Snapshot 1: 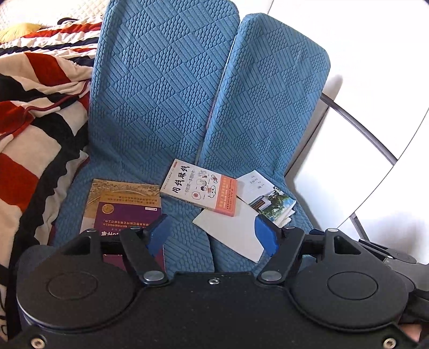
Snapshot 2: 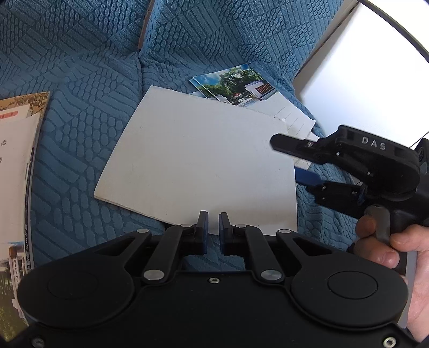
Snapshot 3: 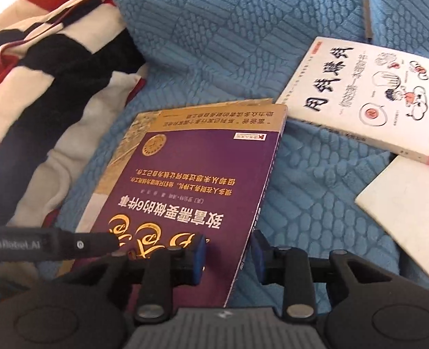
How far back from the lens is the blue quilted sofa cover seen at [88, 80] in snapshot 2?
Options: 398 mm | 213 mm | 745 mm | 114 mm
213 mm
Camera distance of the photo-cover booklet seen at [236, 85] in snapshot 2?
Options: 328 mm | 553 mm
328 mm
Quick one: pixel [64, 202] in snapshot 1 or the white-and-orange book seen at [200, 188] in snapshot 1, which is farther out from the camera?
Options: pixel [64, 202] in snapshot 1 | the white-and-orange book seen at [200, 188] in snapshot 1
the white-and-orange book seen at [200, 188] in snapshot 1
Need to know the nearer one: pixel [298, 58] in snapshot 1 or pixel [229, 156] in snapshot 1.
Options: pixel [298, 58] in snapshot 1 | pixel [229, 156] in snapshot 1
pixel [298, 58] in snapshot 1
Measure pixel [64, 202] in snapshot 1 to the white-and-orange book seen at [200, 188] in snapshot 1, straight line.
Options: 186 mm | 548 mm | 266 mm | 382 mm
382 mm
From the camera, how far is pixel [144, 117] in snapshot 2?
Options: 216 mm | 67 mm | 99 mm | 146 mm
216 mm
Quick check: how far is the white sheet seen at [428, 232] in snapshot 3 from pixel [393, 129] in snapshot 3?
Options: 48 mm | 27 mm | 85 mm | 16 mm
85 mm
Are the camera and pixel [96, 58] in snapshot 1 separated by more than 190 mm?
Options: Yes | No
Yes
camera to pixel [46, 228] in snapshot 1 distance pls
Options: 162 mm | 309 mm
309 mm
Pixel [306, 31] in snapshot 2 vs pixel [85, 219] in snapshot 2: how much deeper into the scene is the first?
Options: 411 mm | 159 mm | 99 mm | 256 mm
159 mm
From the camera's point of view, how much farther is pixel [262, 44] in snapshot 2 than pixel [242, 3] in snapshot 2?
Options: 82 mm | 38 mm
82 mm
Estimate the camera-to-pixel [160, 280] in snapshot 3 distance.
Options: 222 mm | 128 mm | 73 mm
73 mm
